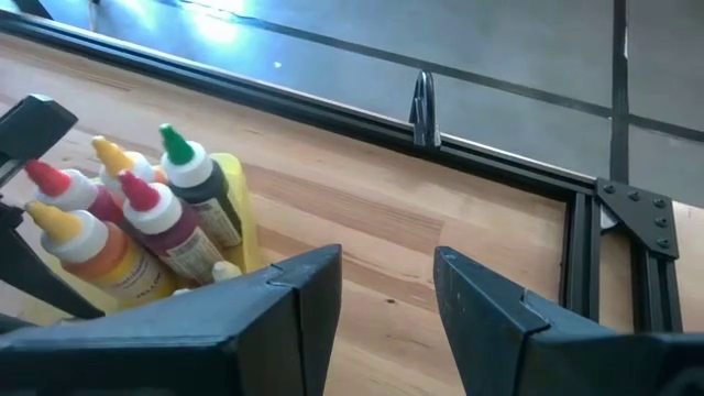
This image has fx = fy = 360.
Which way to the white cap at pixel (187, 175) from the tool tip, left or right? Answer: left
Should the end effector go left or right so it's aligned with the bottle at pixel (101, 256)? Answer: left
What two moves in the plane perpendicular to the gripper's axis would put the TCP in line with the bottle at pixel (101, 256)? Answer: left: 0.156 m, down: 0.045 m
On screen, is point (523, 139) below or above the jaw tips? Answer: above
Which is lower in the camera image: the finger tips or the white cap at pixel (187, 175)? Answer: the finger tips
